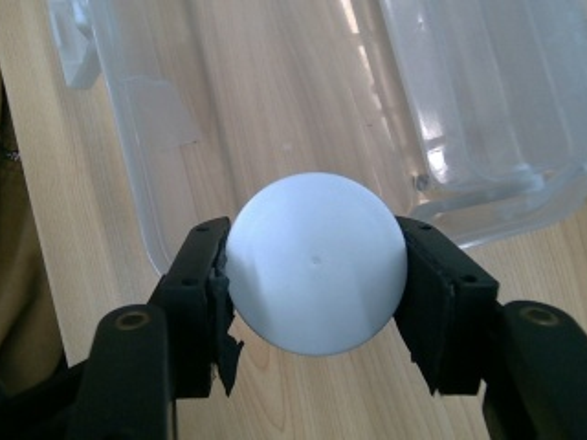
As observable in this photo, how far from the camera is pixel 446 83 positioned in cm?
27.2

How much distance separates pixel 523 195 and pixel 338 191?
236mm

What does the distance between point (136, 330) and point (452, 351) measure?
0.054 m

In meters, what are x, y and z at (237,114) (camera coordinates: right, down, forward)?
(-0.037, -0.069, 0.261)

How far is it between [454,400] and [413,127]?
0.179m

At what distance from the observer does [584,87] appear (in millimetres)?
279

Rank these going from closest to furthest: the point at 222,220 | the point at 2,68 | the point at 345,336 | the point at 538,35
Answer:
the point at 345,336
the point at 222,220
the point at 2,68
the point at 538,35

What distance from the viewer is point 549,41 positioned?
279 millimetres

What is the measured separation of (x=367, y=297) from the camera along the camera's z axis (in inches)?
3.18

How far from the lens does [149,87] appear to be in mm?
259

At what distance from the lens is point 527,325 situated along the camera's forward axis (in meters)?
0.064

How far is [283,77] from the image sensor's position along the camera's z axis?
265 mm

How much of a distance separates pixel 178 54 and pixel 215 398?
22.6 cm

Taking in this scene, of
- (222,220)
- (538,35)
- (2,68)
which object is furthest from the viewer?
(538,35)

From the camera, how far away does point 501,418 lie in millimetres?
66

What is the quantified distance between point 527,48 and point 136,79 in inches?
10.43

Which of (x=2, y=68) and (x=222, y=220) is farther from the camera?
(x=2, y=68)

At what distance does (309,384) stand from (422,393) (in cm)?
7.3

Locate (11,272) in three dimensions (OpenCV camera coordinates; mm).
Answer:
(-190, 35, 259)

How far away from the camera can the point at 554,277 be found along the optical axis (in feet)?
0.881

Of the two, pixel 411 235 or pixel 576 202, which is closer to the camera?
pixel 411 235

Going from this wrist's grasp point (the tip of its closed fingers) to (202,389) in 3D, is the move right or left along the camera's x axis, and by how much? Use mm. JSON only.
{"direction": "left", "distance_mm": 21}

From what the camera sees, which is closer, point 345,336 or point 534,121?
point 345,336

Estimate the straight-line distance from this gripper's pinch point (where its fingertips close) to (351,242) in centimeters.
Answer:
3.2

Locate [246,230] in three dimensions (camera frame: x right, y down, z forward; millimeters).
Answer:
(-10, 2, 83)

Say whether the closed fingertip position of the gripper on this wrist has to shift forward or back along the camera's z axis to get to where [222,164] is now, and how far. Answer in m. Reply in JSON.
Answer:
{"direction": "forward", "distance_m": 0.146}

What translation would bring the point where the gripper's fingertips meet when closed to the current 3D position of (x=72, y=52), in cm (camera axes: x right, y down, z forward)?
(-11.5, -9.1, 8.2)
